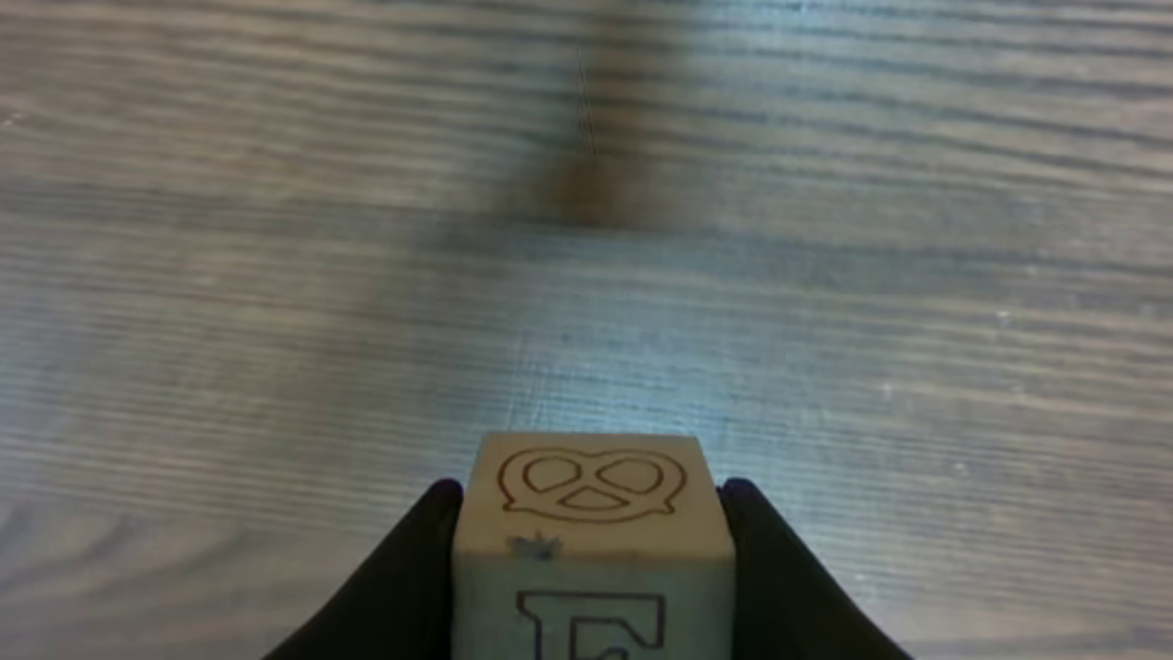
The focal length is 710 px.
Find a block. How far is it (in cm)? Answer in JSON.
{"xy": [593, 554], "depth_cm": 7.5}
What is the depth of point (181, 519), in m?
0.186
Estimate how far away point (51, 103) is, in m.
0.155
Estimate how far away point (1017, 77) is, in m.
0.136
